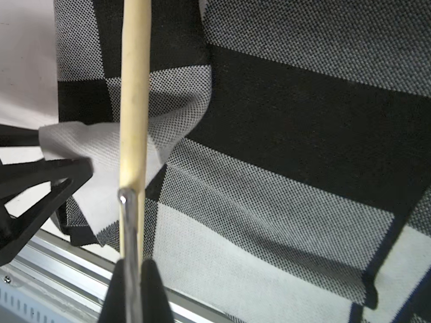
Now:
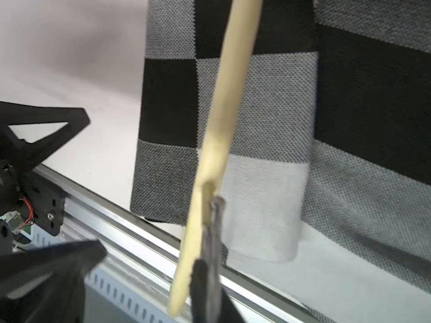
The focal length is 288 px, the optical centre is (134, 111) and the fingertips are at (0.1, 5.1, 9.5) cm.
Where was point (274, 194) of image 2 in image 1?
[183, 206]
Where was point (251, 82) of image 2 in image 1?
[156, 95]
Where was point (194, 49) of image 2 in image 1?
[102, 69]
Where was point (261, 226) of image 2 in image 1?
[179, 237]
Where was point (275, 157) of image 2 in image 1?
[181, 169]
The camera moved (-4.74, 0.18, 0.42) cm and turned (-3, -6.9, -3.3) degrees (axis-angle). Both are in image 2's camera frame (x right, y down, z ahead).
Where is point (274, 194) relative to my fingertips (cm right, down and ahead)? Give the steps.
Same point in image 1: (183, 206)
Lens distortion: small
With the camera's turn undone = (183, 206) rotated by (3, 6.9, 3.3) degrees = (213, 196)
Shift in x = 213 − 274 = -61 px
Pixels from centre = 213 − 134 = 79 px
Depth = (focal length × move right − pixels from centre × move ahead) ÷ shift = (288 × (-4.74) − 79 × 0.42) ÷ (-61) = (-1365.12 − 33.18) ÷ (-61) = -1398.3 ÷ (-61) = 22.9 cm
Right of the camera ≈ 11.2 cm
Down from the camera ≈ 6.2 cm
Offset = (right, down, depth) − fingertips = (11.2, 6.2, 22.9) − (0.1, 5.1, 9.5) = (11.1, 1.1, 13.4) cm
Between the fingers? no
